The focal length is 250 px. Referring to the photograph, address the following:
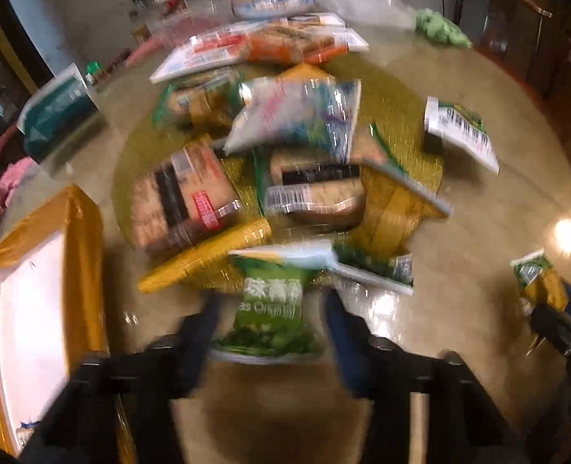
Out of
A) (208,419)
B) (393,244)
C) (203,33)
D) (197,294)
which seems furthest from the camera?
(203,33)

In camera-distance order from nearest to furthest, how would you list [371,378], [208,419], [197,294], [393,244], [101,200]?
[371,378] → [393,244] → [208,419] → [197,294] → [101,200]

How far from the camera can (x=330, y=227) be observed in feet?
0.471

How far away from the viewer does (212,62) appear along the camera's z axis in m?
0.277

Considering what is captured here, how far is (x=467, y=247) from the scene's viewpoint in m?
0.157

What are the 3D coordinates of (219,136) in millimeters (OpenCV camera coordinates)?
(-49, -72, 175)

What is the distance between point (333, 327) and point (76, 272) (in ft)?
0.500

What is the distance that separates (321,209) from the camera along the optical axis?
134 millimetres

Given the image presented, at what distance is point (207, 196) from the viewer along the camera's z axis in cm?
13.8

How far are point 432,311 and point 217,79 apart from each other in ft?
0.804

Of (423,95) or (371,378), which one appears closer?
(371,378)

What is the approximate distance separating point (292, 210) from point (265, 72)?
0.210 m

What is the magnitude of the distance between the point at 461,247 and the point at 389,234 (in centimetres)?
10.5

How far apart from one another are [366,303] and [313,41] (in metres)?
0.245

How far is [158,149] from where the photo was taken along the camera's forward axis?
21.3cm

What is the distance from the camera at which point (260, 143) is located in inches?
5.93

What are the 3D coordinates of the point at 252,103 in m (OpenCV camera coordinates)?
(-0.023, -0.090, 0.159)

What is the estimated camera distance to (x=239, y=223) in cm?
13.5

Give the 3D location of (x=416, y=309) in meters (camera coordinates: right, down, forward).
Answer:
(0.088, 0.051, 0.145)

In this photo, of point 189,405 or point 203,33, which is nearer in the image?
point 189,405

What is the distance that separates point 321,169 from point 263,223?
0.047m

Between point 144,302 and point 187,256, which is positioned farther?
point 144,302

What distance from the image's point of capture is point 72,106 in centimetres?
23.5
